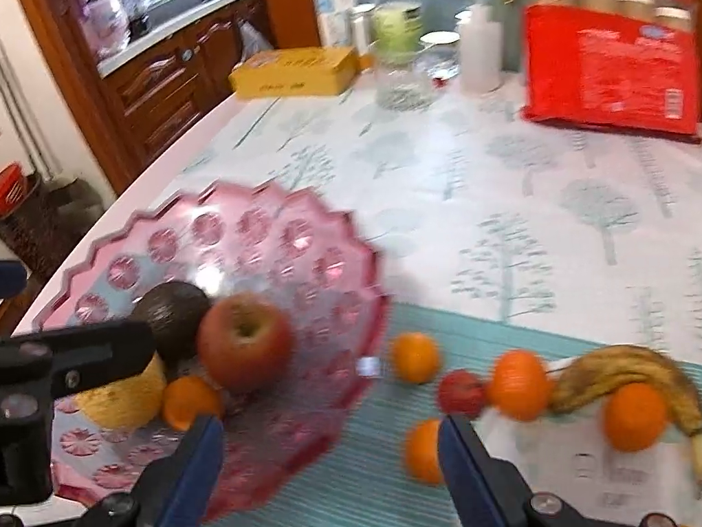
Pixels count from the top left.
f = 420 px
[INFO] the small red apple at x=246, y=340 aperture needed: 2.5 inches.
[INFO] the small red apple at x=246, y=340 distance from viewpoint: 10.1 inches.
